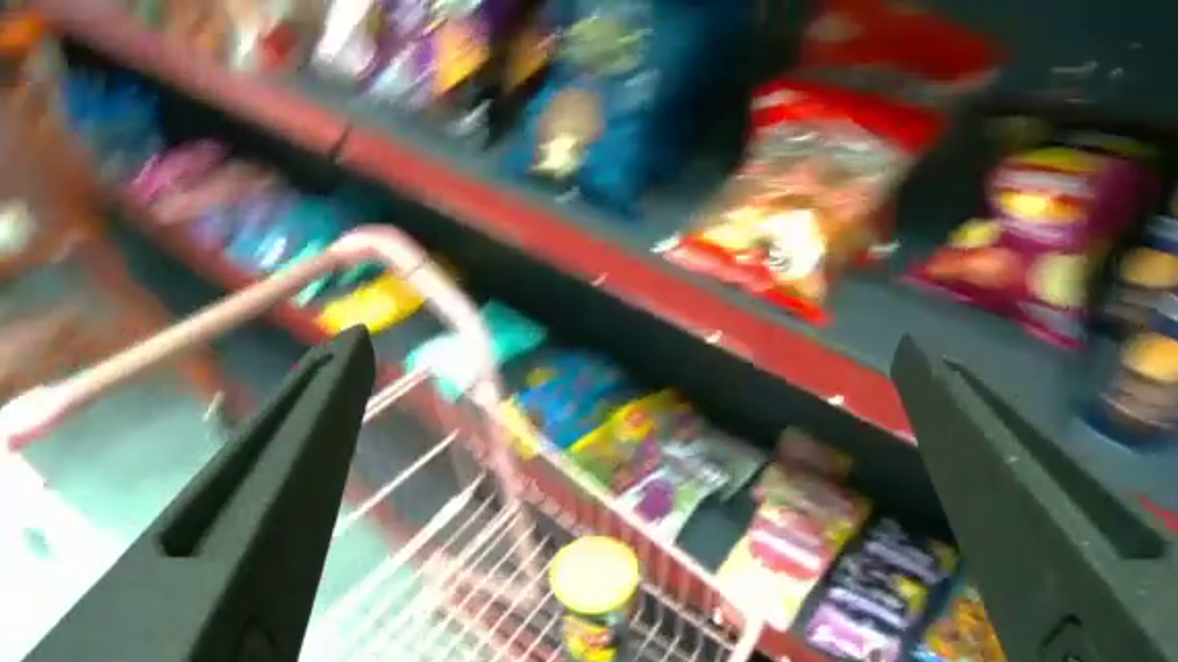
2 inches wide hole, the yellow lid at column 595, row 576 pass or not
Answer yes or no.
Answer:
no
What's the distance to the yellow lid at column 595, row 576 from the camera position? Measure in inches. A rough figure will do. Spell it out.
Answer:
twenty-two inches
